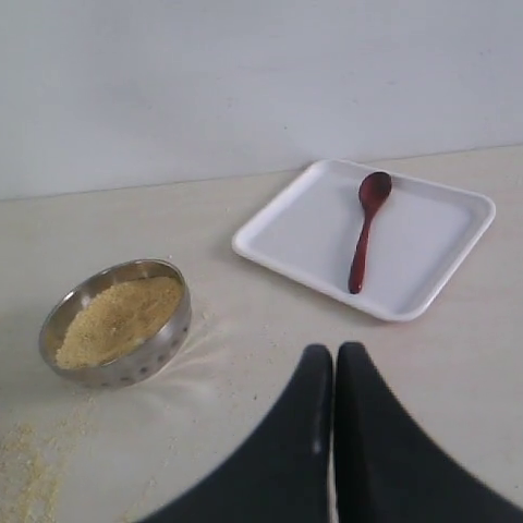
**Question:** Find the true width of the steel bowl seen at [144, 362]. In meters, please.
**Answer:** 0.14m

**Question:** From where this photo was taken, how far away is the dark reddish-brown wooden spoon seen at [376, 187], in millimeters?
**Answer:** 645mm

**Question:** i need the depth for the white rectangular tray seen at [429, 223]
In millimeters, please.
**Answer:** 591mm

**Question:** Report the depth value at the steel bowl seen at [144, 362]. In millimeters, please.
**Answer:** 471mm

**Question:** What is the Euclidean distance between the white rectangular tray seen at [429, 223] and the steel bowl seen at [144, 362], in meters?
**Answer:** 0.32m

